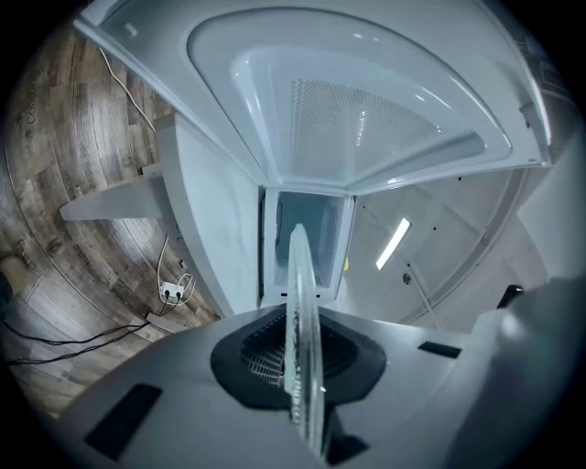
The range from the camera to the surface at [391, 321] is 97in.
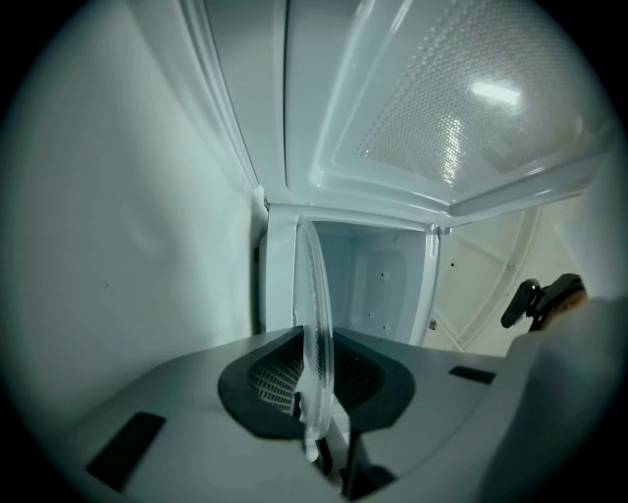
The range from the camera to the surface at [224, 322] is 4in.
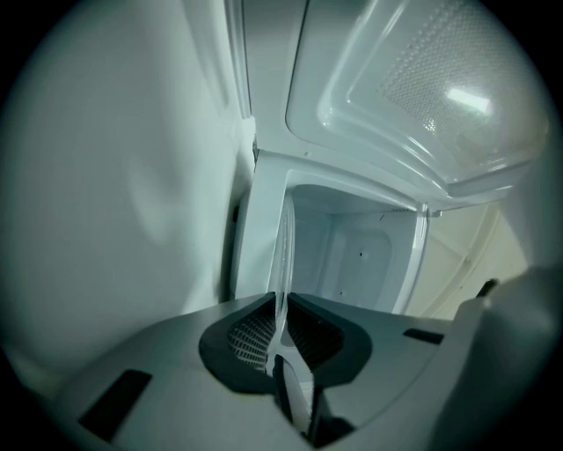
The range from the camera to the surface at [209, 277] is 4in.
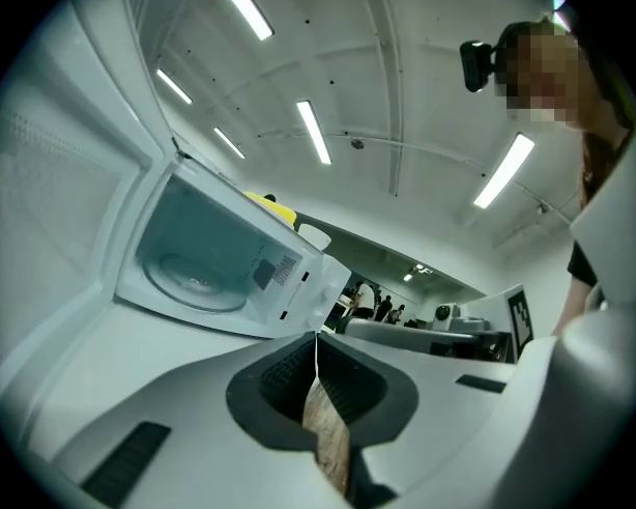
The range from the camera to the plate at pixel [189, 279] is 11in.
